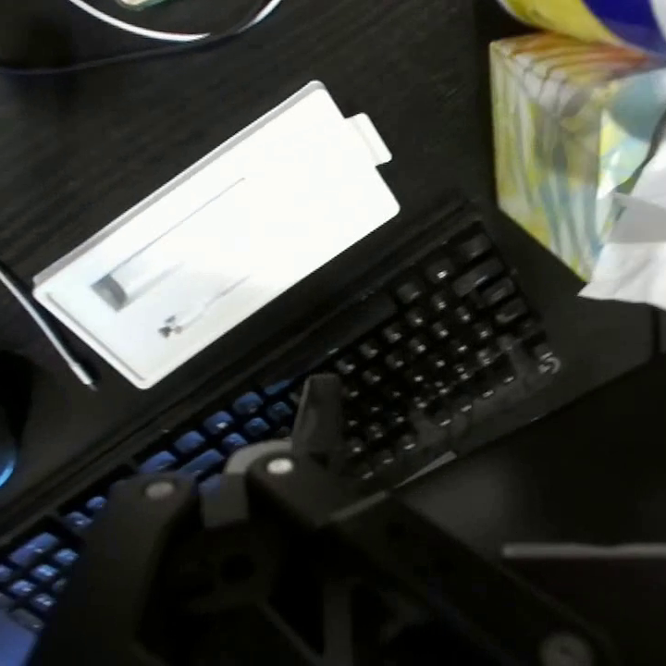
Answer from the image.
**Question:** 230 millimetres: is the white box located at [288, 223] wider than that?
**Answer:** No.

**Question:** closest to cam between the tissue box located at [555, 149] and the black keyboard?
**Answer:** The tissue box.

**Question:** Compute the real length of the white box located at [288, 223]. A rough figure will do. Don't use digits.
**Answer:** Two hundred sixteen millimetres.

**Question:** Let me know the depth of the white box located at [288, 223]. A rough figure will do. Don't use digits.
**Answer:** Four hundred thirty-one millimetres.

